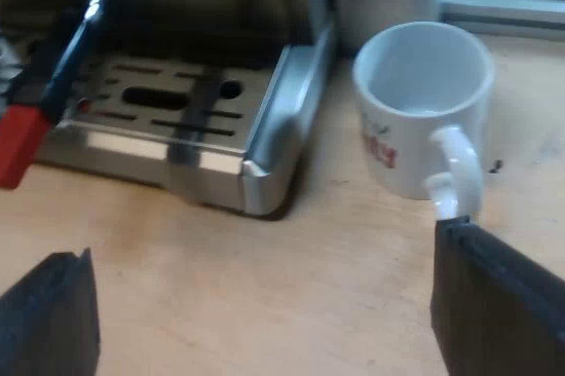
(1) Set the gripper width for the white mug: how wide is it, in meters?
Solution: about 0.077m
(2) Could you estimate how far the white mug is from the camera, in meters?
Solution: about 0.441m
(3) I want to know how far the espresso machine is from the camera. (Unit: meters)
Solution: about 0.463m
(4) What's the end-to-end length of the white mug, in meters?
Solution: about 0.120m
